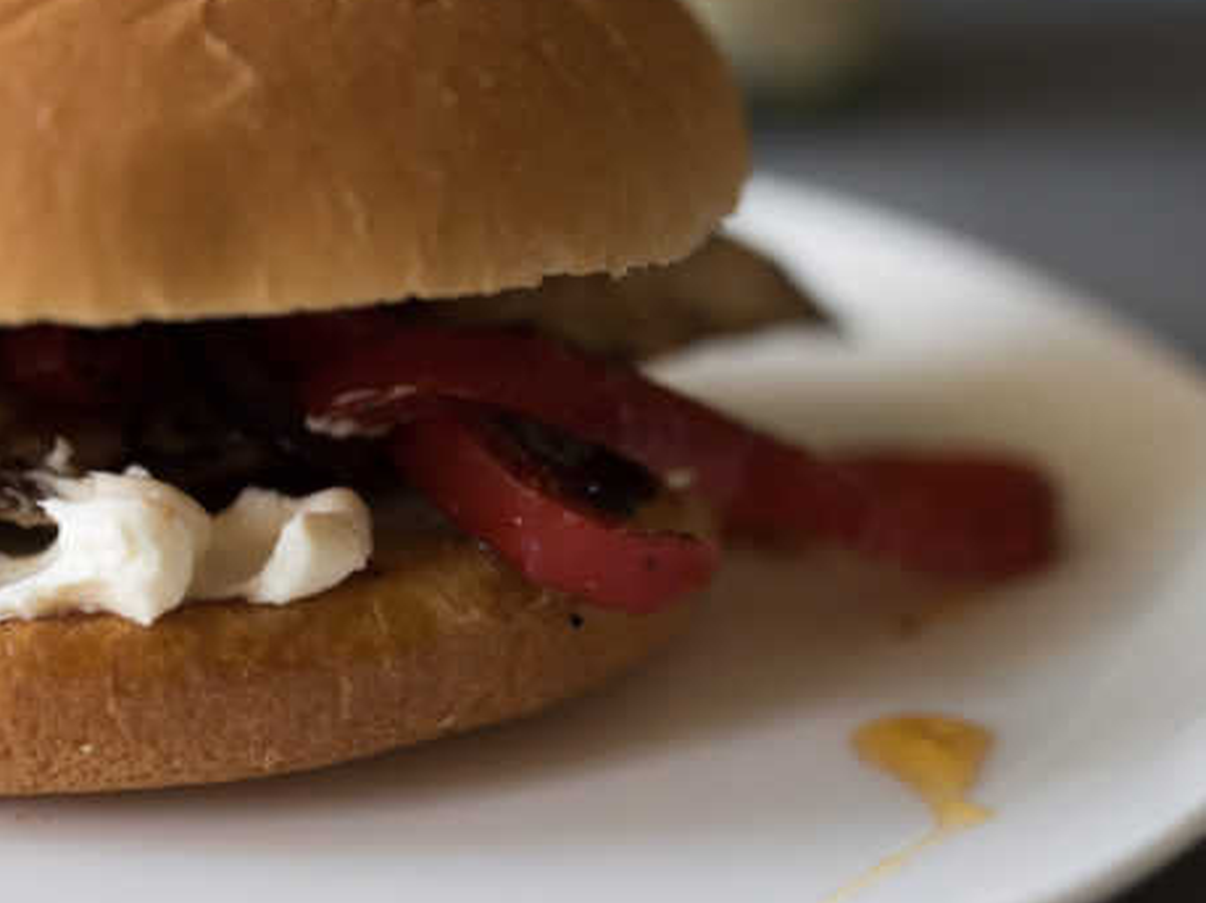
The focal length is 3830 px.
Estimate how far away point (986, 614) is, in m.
0.339
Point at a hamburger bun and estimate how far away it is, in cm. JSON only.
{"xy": [82, 82], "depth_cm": 29.1}
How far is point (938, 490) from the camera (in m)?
0.346
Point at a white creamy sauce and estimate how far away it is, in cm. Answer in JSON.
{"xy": [146, 554], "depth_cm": 29.6}
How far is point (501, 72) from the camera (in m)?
0.303
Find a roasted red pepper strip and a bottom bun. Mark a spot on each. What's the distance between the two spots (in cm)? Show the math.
Roasted red pepper strip: pixel (704, 451), depth ≈ 33.1 cm
Bottom bun: pixel (80, 680), depth ≈ 29.7 cm
Gap across the image ≈ 5.5 cm
Depth gap = 33.1 - 29.7 = 3.4 cm
Total distance = √(gap across the image² + depth gap²) = √(5.5² + 3.4²) = 6.5 cm
